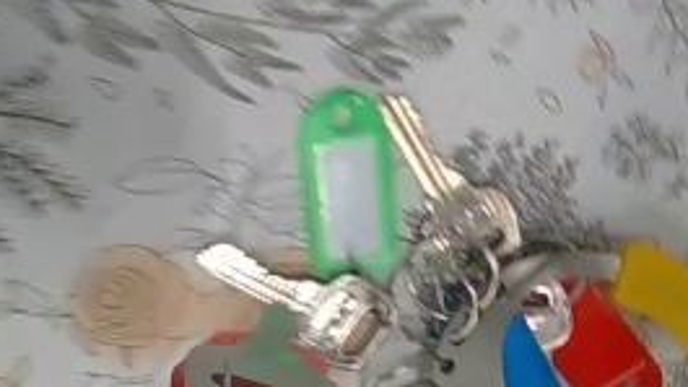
Query: In the camera's view, should the gripper head left or right to get from the red tag at (608, 367) to the green-tagged key at (349, 162)?
A: right
B: left
Result: B: left
Query: Which of the green-tagged key at (349, 162) or the red tag at (608, 367) does not have the other one to its left, from the camera's view?
A: the green-tagged key
B: the red tag
Result: A: the green-tagged key
